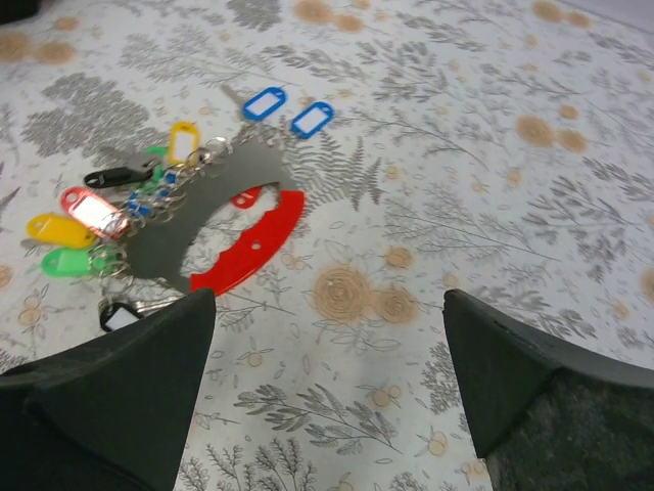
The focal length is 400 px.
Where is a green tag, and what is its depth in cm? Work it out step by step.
Position in the image: (62, 263)
Endpoints: (42, 262), (106, 262)
Size in pixels = 106 - 42 = 64 px
Physical size ≈ 4.5 cm
Depth = focal length · physical size / size in pixels = 400 · 4.5 / 64 = 28.1 cm
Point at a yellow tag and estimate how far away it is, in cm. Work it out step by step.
Position in the image: (48, 227)
Endpoints: (28, 223), (94, 238)
Size in pixels = √((94 - 28)² + (238 - 223)²) = 68 px
Physical size ≈ 5.0 cm
Depth = focal length · physical size / size in pixels = 400 · 5.0 / 68 = 29.4 cm
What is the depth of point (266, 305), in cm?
28.6
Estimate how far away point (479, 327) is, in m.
0.114
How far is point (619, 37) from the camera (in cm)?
48.1
